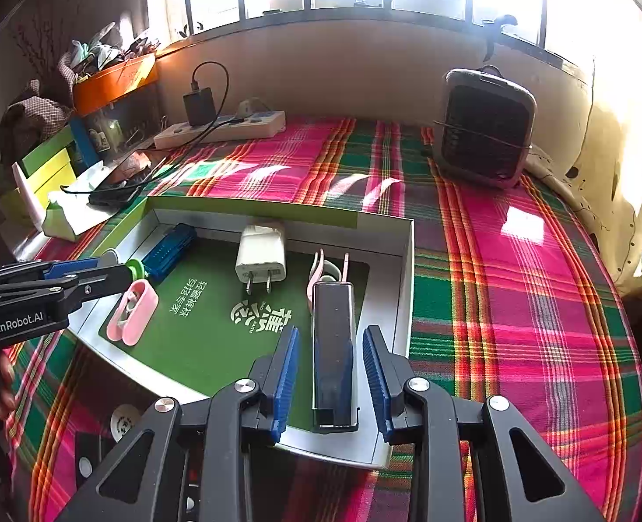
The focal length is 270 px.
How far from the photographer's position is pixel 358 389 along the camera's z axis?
0.429 feet

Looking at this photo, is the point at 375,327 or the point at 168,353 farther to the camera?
the point at 168,353

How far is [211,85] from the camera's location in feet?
1.504

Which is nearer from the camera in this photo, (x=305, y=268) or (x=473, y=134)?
(x=305, y=268)

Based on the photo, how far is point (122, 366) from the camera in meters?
0.136

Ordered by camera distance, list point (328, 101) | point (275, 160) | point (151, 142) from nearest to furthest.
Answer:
point (275, 160) → point (328, 101) → point (151, 142)

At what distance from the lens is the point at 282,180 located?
0.922ft

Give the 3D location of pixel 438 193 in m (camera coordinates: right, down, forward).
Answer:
(0.123, -0.071, 0.258)

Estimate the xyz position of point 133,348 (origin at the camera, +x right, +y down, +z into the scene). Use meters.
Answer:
(-0.131, 0.060, 0.147)

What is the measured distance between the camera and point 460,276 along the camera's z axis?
0.595ft

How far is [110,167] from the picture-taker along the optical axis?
0.422 meters

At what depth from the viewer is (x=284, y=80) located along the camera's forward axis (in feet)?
1.404

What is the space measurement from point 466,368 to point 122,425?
20.1 centimetres

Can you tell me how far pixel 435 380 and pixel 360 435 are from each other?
52mm

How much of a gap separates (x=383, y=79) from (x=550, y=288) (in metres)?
0.411

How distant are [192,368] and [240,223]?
0.390 ft

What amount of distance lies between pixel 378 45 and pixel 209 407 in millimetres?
507

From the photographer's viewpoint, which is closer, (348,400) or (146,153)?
(348,400)

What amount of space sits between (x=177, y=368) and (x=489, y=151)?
35.0cm

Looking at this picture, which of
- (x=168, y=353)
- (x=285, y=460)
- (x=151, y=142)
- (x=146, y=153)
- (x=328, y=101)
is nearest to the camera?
(x=285, y=460)

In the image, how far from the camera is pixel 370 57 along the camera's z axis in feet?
1.180

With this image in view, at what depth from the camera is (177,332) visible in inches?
6.19

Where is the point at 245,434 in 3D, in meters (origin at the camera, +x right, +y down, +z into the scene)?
(-0.022, 0.050, 0.065)
